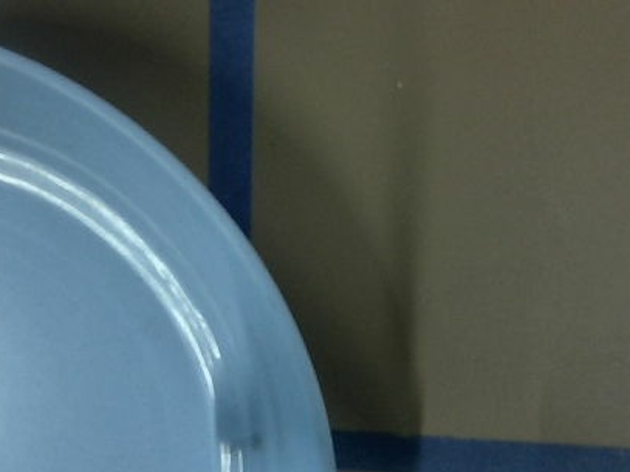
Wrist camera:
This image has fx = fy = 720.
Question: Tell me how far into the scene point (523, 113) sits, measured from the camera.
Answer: ~158 millimeters.

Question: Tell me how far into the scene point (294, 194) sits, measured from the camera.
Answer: ~160 millimeters.

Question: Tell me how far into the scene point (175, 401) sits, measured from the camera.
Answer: ~163 millimeters.

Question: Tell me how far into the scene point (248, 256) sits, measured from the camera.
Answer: ~139 millimeters.

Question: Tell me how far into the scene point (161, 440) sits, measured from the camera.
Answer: ~165 millimeters.

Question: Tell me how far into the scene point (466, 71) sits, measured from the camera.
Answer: ~157 millimeters.

